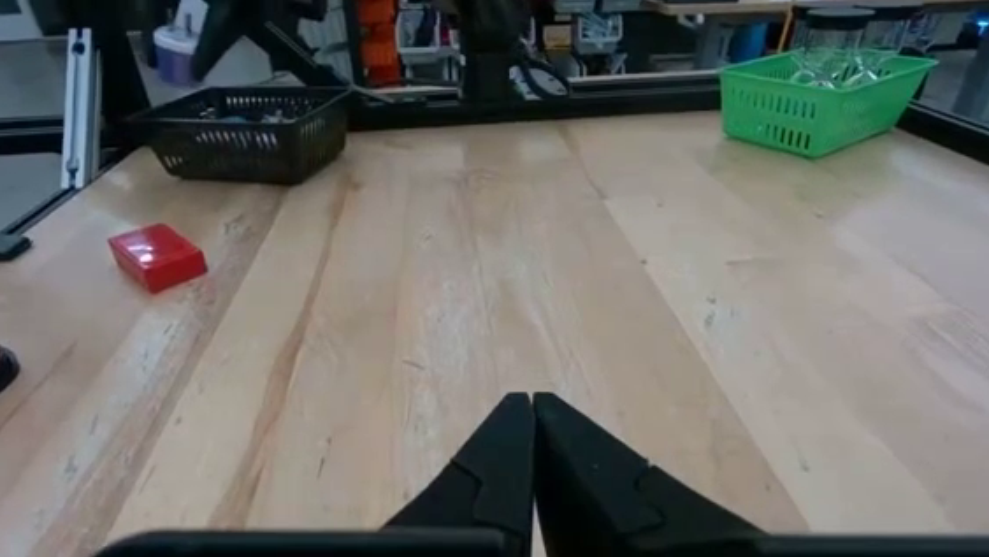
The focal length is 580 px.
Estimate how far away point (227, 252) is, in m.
0.369
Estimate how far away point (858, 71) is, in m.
0.489
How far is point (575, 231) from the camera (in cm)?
37.4
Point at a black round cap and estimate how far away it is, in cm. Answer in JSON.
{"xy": [4, 373], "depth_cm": 26.5}
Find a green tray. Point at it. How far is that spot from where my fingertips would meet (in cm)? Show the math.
Where the fingertips would meet: at (530, 419), depth: about 10.9 cm
Green tray: at (805, 120), depth: about 45.1 cm
Ahead = object depth - fingertip depth = 45.1 - 10.9 = 34.2 cm
Right of the fingertips: about 25.1 cm
Down from the fingertips: about -17.7 cm
Distance = sqrt(ahead^2 + right^2 + down^2) = sqrt(34.2^2 + 25.1^2 + (-17.7)^2) = 46.0 cm
